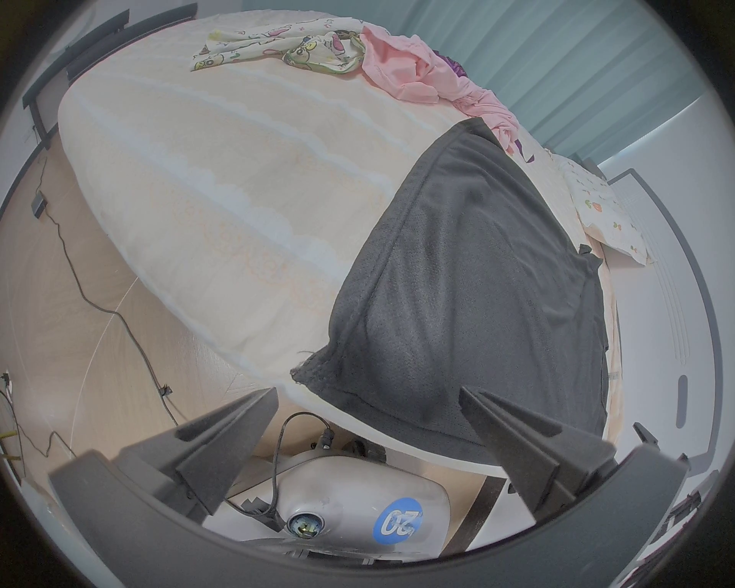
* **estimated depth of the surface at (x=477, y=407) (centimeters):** 7.1
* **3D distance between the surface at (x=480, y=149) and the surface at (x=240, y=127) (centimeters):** 27.5
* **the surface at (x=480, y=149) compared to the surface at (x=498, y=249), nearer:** surface at (x=498, y=249)
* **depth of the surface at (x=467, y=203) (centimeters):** 15.9
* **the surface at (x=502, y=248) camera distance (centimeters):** 16.5
